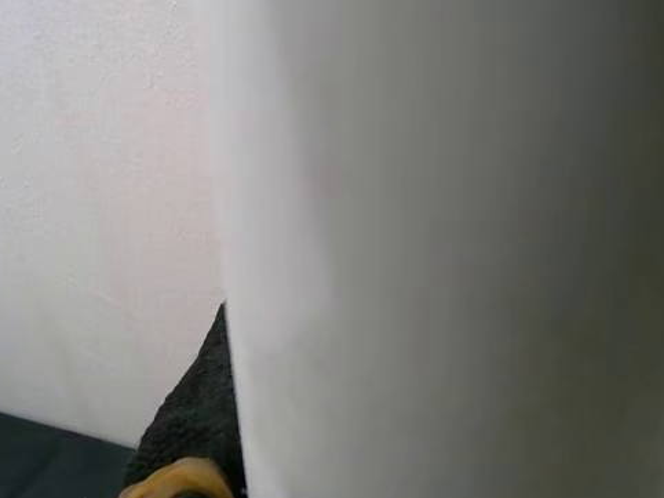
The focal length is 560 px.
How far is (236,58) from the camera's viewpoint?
0.224 ft

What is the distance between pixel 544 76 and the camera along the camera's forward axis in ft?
0.164

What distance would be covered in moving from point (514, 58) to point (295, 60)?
2.2cm

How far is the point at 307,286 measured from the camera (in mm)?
61

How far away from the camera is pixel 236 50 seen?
68 millimetres

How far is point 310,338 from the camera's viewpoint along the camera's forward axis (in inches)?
2.43

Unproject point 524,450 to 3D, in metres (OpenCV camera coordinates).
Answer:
(0.021, 0.022, 0.060)

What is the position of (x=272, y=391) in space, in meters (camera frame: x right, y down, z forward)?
(-0.007, 0.017, 0.066)

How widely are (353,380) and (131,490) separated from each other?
1.25 inches

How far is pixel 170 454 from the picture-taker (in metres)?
0.070

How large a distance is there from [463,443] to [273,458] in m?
0.023

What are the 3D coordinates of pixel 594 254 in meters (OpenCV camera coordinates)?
(0.026, 0.001, 0.055)

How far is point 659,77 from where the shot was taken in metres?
0.050

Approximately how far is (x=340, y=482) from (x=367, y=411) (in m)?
0.010

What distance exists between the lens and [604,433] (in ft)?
0.203

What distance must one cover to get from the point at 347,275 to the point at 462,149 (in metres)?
0.017

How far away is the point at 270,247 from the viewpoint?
0.213ft
